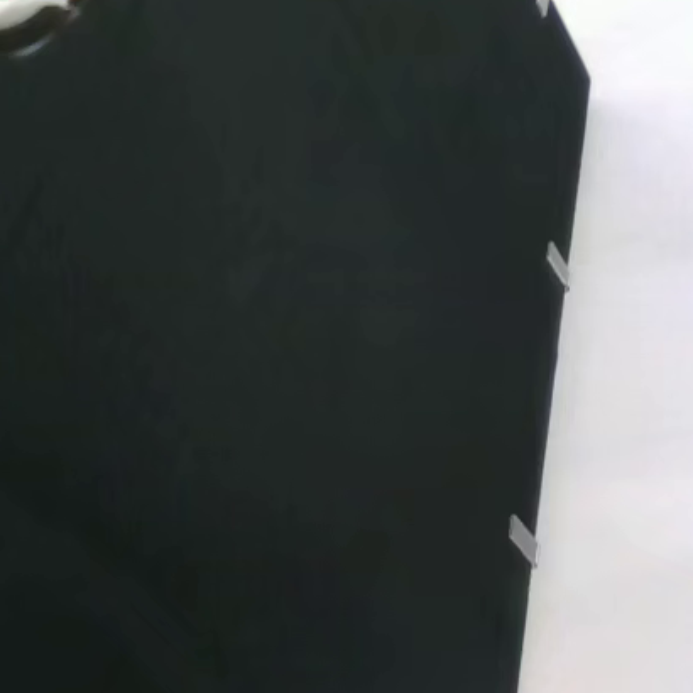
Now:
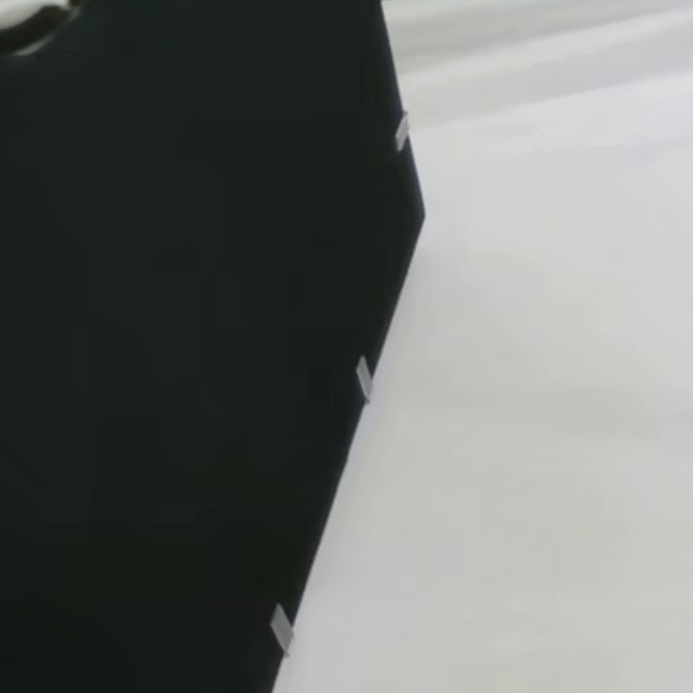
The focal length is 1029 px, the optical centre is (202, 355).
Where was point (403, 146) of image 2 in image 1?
[547, 11]
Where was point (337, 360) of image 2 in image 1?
[523, 254]
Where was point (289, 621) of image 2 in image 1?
[530, 531]
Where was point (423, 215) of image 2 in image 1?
[588, 80]
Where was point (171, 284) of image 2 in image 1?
[319, 207]
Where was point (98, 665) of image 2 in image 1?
[331, 604]
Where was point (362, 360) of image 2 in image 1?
[552, 247]
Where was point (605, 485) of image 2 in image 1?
out of view
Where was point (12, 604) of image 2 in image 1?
[226, 556]
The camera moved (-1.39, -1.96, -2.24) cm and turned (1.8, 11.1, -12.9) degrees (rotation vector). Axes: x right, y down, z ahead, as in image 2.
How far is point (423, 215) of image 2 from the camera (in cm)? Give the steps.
Same point in image 1: (588, 80)
Lens distortion: small
Without the rotation = (588, 80) rotated by (-1.8, -11.1, 12.9) degrees = (417, 194)
Disparity in y = 194 - 215 = -21 px
Pixels from centre = 194 - 355 = -161 px
Depth = (focal length · move down - pixels from centre · move ahead) / disparity = (1029 · (-1.96) - (-161) · (-2.24)) / (-21) = (-2016.84 - 360.64) / (-21) = -2377.48 / (-21) = 113.2 cm
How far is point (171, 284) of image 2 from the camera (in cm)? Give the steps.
Same point in image 1: (319, 207)
Lens distortion: small
Without the rotation = (319, 207) rotated by (-1.8, -11.1, 12.9) degrees = (147, 248)
Disparity in y = 248 - 284 = -36 px
Pixels from centre = 248 - 355 = -107 px
Depth = (focal length · move down - pixels from centre · move ahead) / disparity = (1029 · (-1.96) - (-107) · (-2.24)) / (-36) = (-2016.84 - 239.68) / (-36) = -2256.52 / (-36) = 62.7 cm
